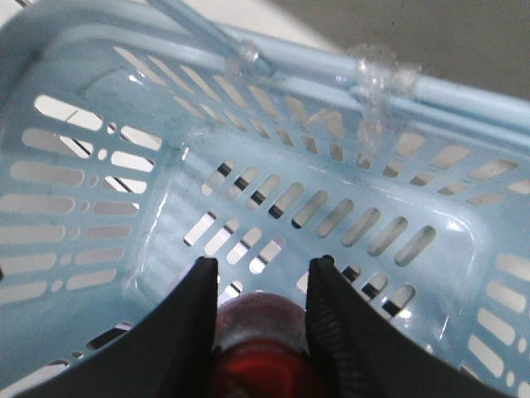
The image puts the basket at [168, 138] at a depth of 0.31 meters.
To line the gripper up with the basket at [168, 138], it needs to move 0.07 meters left.
